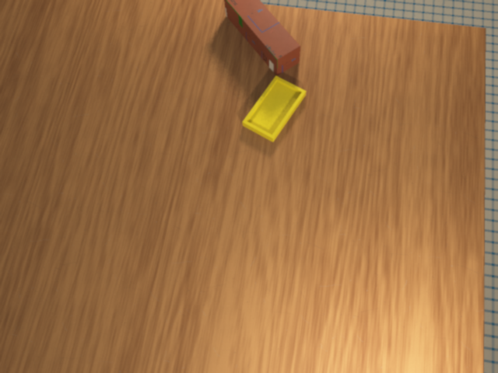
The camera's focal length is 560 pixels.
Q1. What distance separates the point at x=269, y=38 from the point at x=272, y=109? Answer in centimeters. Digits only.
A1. 13

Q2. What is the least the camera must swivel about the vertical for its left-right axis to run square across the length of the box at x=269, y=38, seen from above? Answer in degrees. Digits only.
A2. 29

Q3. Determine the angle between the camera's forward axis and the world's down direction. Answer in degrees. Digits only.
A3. 23

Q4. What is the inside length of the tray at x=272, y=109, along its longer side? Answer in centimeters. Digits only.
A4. 10

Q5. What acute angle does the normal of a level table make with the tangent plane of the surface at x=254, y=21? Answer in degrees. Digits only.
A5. 90

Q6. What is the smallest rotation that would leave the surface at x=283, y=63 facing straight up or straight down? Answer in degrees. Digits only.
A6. 90

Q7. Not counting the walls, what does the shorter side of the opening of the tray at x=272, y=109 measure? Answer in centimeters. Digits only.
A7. 5

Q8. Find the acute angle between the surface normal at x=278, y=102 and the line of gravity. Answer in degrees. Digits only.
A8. 0

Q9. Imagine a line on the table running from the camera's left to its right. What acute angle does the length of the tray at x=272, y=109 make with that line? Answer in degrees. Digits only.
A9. 57

